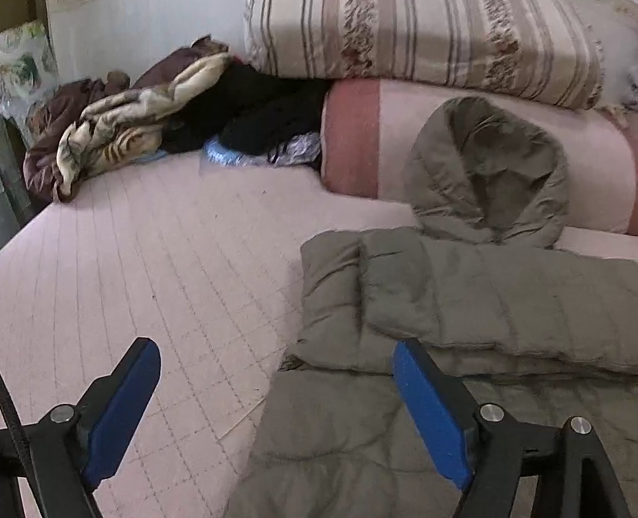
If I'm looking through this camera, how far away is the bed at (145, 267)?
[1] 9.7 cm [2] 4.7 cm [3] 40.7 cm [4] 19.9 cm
[3] 40.7 cm
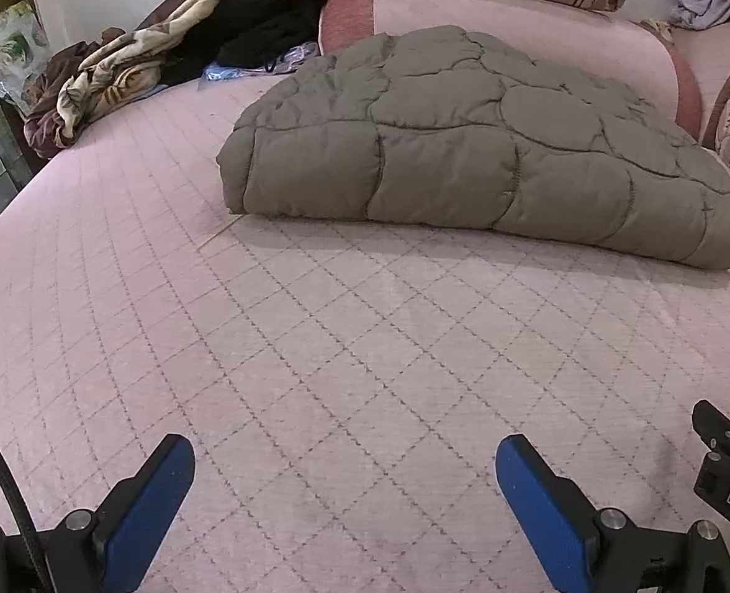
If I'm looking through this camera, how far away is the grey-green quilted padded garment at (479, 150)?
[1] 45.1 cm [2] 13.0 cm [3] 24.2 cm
[3] 24.2 cm
